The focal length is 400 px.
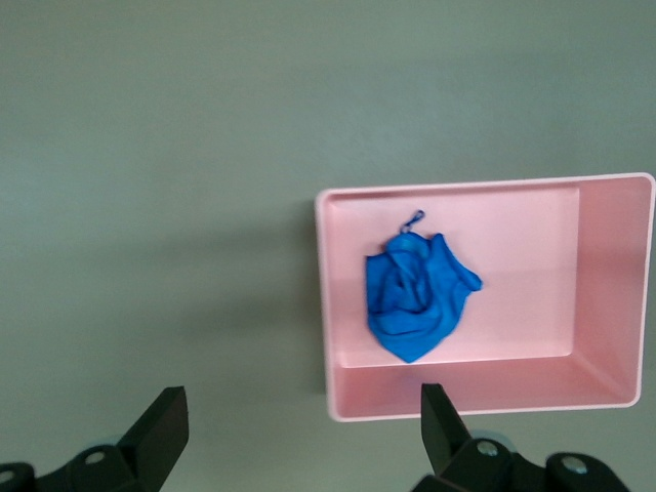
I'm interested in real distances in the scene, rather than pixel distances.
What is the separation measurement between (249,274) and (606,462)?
0.534m

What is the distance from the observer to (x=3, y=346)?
0.507 metres

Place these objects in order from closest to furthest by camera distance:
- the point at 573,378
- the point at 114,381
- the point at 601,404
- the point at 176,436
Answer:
the point at 176,436, the point at 601,404, the point at 573,378, the point at 114,381

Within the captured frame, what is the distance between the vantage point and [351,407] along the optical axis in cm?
43.0

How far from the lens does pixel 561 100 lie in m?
0.448

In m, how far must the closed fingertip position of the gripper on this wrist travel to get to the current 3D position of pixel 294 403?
0.382

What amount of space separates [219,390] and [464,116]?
452 mm

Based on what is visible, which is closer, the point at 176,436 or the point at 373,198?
the point at 176,436

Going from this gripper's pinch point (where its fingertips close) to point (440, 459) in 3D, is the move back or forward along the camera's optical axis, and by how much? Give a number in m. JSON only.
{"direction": "back", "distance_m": 0.041}

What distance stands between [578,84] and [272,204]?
376mm

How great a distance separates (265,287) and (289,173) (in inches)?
5.57

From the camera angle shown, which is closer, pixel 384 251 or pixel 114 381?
pixel 384 251

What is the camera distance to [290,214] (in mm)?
474

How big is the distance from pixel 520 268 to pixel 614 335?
119mm

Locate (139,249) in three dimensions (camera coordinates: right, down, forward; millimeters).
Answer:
(-233, 2, 483)

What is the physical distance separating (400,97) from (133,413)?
52.2 centimetres

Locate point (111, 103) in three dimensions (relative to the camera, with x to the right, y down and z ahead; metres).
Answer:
(-0.254, -0.167, 0.455)

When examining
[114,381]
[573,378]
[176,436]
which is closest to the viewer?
[176,436]

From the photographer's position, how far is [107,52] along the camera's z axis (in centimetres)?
44.6

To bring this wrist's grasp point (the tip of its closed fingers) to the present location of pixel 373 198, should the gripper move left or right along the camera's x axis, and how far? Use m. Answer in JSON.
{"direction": "right", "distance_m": 0.061}

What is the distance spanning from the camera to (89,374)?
0.512 meters

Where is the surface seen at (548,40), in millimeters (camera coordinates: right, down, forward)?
(243, -231, 437)

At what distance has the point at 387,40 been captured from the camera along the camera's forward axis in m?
0.440

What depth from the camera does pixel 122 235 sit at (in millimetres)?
480

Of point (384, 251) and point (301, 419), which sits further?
point (301, 419)

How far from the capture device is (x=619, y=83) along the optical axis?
0.444 m

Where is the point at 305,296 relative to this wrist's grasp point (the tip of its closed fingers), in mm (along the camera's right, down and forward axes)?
(-20, 1, 327)
